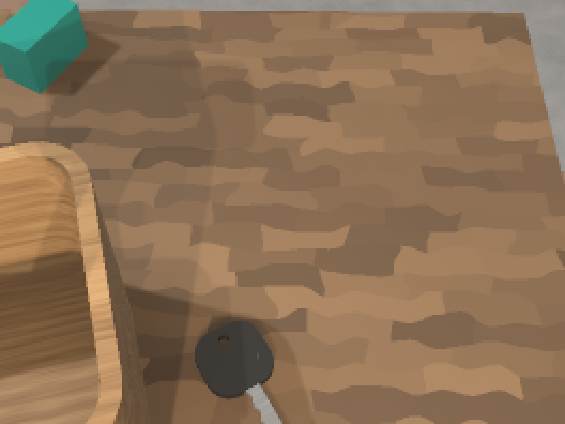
Seen from the camera, which is farther off, the key near x=242, y=375 or point x=482, y=189?
[1] the key near x=242, y=375
[2] point x=482, y=189
Answer: [2]
Compared with point x=155, y=350, is point x=339, y=41 closer to the camera?
[1] No
[2] Yes
Answer: [1]
From the camera, how far is point x=313, y=73?
[1] 19.9 cm
[2] 37.6 cm
[3] 70.7 cm
Answer: [2]
How far does the camera sit from point x=180, y=232?
[1] 19.4 cm
[2] 32.3 cm
[3] 11.6 cm
[4] 7.0 cm
Answer: [2]
Let me know the depth of point x=7, y=213.
[1] 7.2 cm
[2] 47.9 cm
[3] 25.5 cm
[4] 13.6 cm
Answer: [3]
